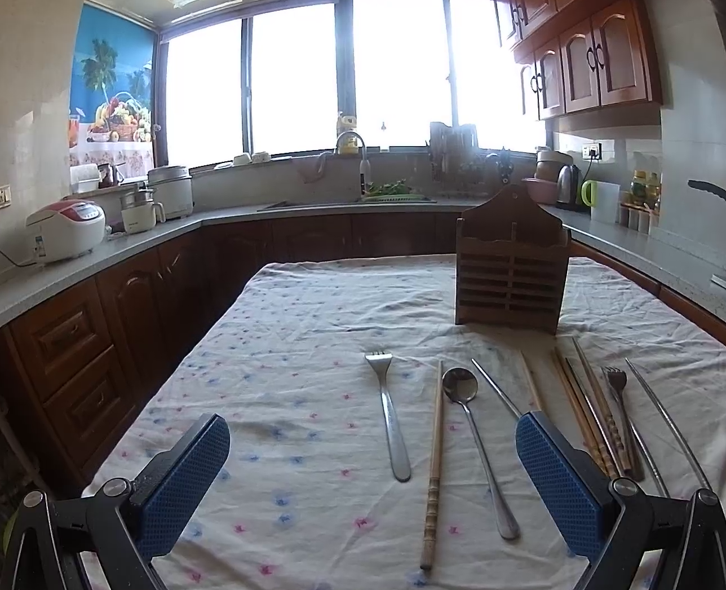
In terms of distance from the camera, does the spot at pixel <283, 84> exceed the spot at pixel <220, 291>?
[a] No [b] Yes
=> b
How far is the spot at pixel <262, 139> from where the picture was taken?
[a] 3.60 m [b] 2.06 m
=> b
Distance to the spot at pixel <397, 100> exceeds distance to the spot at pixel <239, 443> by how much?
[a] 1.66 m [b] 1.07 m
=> a
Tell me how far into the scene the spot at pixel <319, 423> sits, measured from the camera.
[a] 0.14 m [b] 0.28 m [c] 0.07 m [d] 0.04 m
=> b
